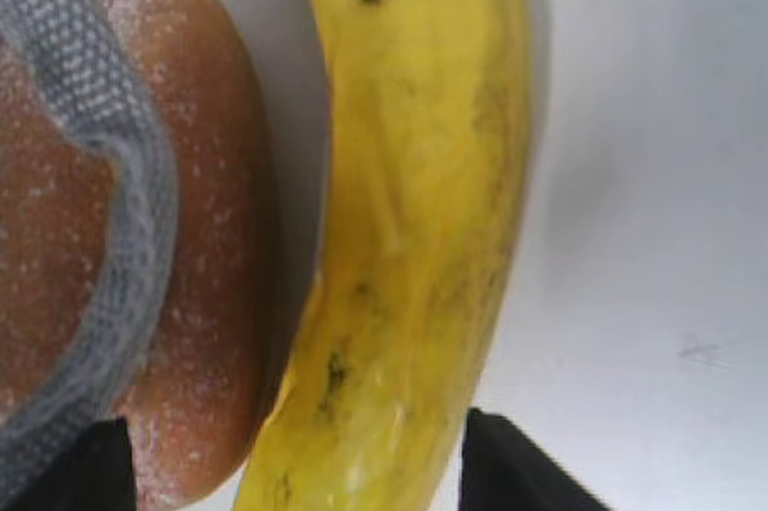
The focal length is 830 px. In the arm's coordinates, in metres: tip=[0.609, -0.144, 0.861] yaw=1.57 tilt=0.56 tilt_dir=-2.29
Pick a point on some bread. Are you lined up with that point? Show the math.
Bread: at (215, 300)
Where the gripper would land: (378, 421)
Error right in the picture ≈ -0.029 m
Error up in the picture ≈ 0.023 m
Picture right, in the arm's axes = (cos(yaw), sin(yaw)) = (cos(1.57), sin(1.57)) = (0.001, 1.000)
Picture up, in the arm's axes = (-sin(yaw), cos(yaw)) = (-1.000, 0.001)
Move = error right · picture right + error up · picture up = -0.029 · (0.001, 1.000) + 0.023 · (-1.000, 0.001) = (-0.023, -0.029) m
Goal = tip + move = (0.609, -0.144) + (-0.023, -0.029) = (0.586, -0.173) m
Length of the move = √((-0.023)² + (-0.029)²) = 0.037 m
Lined up (within 0.02 m)? 0.037 ≥ 0.02, so no
